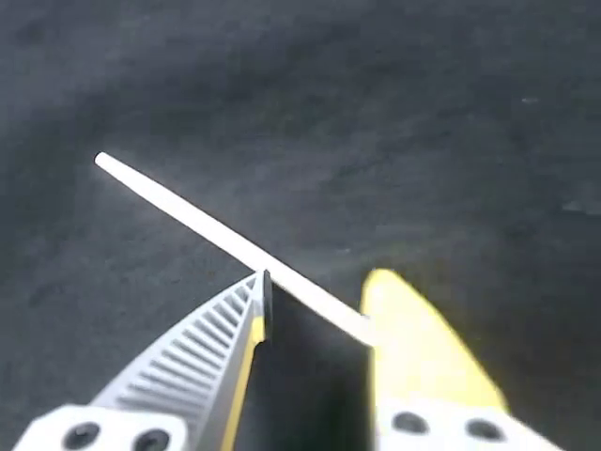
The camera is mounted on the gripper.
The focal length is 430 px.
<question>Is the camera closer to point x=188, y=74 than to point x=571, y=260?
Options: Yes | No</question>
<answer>No</answer>
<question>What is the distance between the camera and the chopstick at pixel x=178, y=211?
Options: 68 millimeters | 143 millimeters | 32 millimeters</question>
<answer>143 millimeters</answer>
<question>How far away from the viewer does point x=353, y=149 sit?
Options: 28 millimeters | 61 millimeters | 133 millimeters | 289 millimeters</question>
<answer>133 millimeters</answer>
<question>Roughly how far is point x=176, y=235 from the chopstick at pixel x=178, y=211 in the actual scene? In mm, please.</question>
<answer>8 millimeters</answer>
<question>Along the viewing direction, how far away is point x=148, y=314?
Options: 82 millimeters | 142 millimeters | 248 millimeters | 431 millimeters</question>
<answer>142 millimeters</answer>
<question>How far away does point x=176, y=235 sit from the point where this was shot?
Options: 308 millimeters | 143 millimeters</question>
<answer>143 millimeters</answer>
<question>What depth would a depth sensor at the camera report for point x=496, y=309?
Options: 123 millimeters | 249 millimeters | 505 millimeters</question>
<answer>123 millimeters</answer>
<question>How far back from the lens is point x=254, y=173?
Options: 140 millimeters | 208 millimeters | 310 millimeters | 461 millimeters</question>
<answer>140 millimeters</answer>
